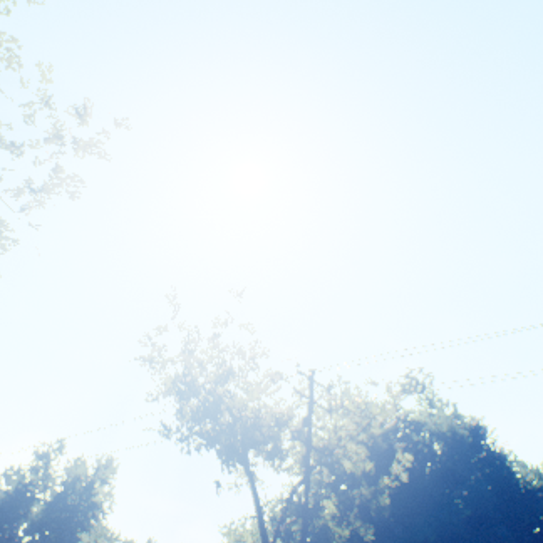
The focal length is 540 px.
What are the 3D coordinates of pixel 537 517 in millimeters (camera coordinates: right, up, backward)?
(23205, -21741, -53998)

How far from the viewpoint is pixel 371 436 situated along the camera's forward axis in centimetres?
3392

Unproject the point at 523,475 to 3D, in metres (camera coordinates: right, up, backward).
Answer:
(22.18, -18.11, -53.91)

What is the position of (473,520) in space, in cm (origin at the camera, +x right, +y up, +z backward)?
(1801, -2270, -5476)

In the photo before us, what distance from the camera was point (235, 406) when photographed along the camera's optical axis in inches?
1235

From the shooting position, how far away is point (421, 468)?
5489 centimetres

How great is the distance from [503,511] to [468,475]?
3.78m

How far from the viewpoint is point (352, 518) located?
107ft

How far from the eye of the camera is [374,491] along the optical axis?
3080 cm

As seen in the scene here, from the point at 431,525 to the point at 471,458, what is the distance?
291 inches

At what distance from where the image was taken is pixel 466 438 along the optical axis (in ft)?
184

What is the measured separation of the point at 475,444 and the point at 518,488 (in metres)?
4.66

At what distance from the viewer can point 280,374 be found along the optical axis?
93.6ft

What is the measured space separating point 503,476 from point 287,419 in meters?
33.2

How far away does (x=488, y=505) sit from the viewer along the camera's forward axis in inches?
2053

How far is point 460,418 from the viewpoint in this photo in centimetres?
5986
